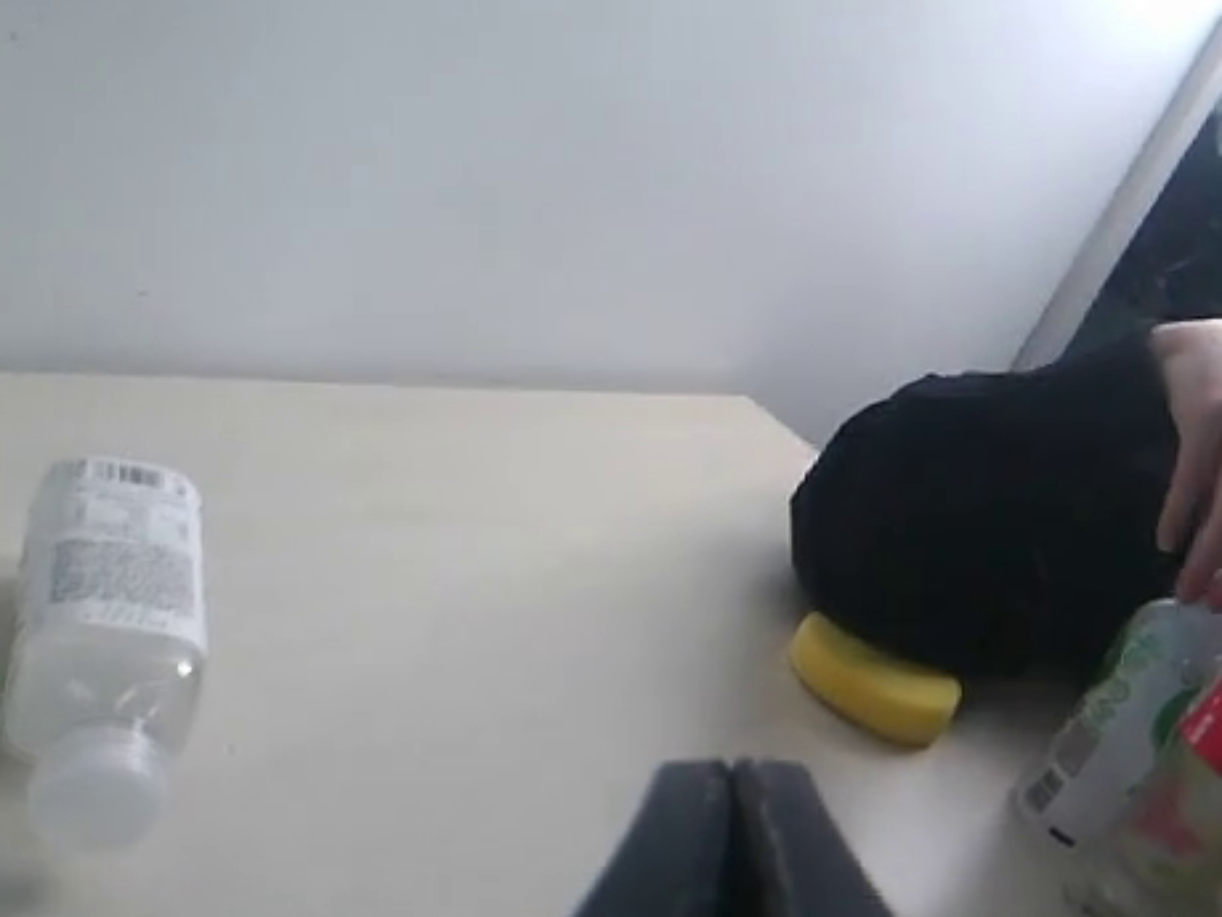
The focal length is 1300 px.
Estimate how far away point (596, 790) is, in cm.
59.5
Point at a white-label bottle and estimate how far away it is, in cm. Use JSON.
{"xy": [110, 641], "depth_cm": 45.0}
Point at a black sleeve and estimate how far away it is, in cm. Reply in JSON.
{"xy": [978, 514], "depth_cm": 73.7}
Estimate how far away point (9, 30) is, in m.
0.586
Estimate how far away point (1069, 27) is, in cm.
118.8
